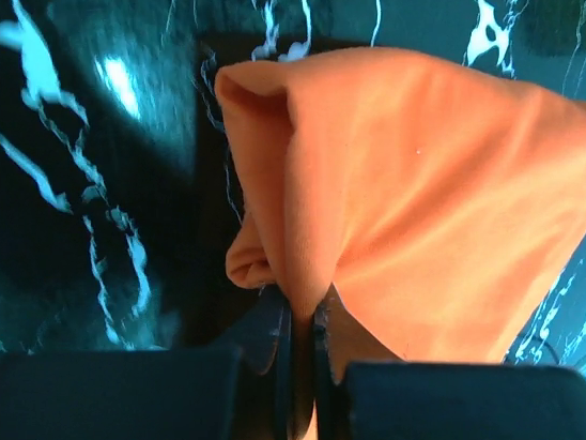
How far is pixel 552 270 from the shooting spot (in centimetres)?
23.8

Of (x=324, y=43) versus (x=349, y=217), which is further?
(x=349, y=217)

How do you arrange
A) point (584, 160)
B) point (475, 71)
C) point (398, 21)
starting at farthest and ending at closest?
point (584, 160), point (475, 71), point (398, 21)

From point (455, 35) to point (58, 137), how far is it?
0.136 m

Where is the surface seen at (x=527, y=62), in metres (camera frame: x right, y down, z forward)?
(0.107, -0.072, 0.186)

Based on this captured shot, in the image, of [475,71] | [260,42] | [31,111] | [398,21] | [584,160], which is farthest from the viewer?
[584,160]

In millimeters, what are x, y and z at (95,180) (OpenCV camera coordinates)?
(-48, -10, 104)

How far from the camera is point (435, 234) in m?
0.172

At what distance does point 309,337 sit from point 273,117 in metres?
0.061

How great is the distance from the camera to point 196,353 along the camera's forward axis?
0.110ft

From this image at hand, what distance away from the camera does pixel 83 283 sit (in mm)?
114

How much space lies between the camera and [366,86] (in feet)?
0.424

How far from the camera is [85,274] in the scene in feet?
0.371

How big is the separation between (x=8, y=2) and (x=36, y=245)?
5.3 centimetres

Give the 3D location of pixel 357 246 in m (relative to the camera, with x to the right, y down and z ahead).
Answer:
(0.024, 0.010, 0.154)

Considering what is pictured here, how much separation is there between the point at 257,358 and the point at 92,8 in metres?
0.079

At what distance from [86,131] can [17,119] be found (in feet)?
0.043

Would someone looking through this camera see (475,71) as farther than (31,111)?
Yes

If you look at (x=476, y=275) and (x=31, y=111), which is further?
(x=476, y=275)

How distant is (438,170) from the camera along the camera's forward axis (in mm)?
162

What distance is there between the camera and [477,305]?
216 millimetres

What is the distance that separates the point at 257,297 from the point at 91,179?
0.072m

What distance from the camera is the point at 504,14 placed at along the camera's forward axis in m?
0.163
